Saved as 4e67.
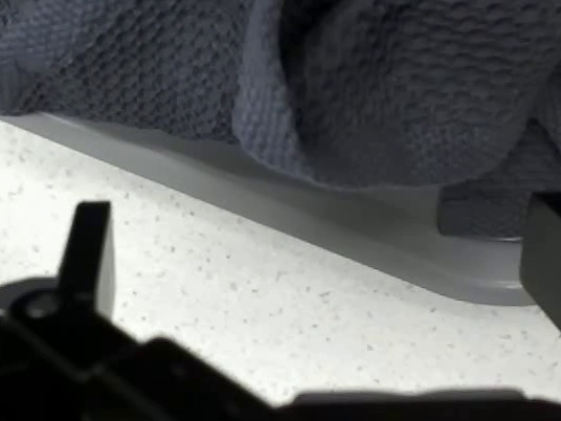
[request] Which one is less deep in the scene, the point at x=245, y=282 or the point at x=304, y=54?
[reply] the point at x=304, y=54
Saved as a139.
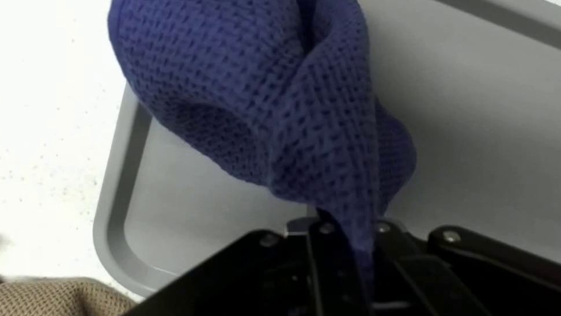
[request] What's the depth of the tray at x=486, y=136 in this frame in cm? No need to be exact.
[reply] 31 cm
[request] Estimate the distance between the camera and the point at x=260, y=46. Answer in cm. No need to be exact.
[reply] 13 cm
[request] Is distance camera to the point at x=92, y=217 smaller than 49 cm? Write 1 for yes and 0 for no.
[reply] 1
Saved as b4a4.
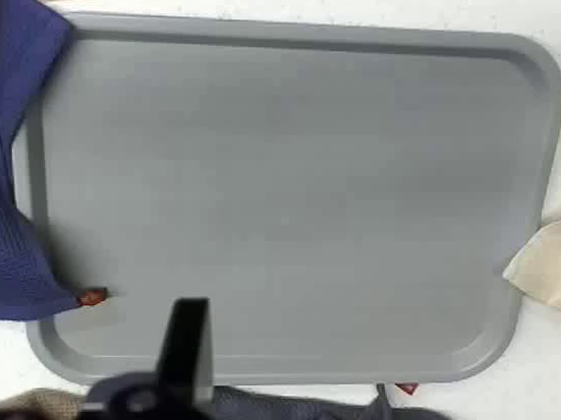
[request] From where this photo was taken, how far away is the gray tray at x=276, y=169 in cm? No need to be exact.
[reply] 58 cm
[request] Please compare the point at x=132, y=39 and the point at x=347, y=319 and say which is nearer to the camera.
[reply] the point at x=132, y=39
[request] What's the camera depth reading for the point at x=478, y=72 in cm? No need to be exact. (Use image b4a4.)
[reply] 57 cm
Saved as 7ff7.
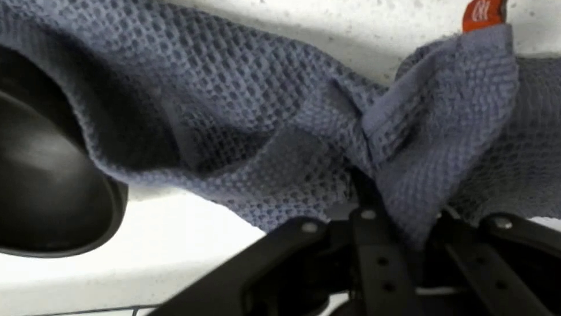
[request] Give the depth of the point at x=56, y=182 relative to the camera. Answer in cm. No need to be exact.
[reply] 25 cm
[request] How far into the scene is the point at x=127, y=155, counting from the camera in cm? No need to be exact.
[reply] 18 cm
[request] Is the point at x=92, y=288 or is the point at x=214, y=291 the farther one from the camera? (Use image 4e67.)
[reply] the point at x=214, y=291
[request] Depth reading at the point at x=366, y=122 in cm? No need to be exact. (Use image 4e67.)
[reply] 20 cm
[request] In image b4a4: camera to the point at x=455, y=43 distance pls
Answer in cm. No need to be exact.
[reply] 56 cm
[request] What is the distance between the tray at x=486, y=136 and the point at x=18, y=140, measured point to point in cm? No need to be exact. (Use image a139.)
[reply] 35 cm
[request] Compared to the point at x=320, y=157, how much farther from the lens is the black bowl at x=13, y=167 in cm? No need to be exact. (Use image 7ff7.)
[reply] 7 cm
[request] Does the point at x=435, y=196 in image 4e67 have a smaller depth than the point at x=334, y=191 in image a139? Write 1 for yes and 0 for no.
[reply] 0
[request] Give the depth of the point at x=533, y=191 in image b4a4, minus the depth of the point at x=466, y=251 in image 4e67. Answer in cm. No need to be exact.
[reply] 31 cm
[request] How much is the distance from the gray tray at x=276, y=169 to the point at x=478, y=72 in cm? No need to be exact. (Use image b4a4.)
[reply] 17 cm
